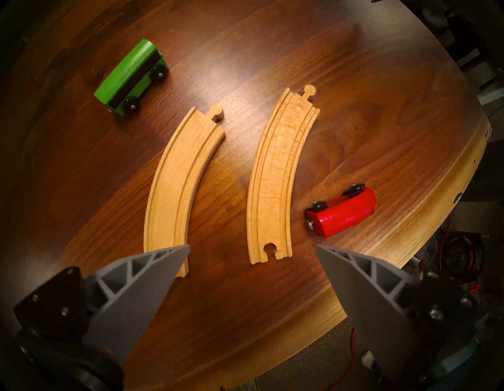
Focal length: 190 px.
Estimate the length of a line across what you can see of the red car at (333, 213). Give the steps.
Actual span ≈ 6.5 cm
Edges: (308, 225), (374, 195)
Apparent span = √((374 - 308)² + (225 - 195)²) = 72 px
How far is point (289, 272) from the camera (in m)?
0.186
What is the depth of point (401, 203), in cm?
18.8
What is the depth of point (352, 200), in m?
0.154
